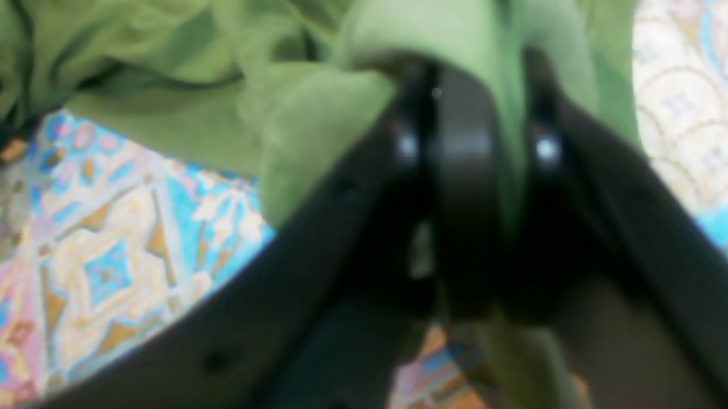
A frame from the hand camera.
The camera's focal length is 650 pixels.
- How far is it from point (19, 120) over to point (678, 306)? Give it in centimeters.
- 44.5 centimeters
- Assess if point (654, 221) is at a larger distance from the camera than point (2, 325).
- no
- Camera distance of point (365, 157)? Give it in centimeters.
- 9.2 centimeters
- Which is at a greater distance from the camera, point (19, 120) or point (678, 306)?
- point (19, 120)
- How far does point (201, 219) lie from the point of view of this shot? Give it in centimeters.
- 36.4 centimeters
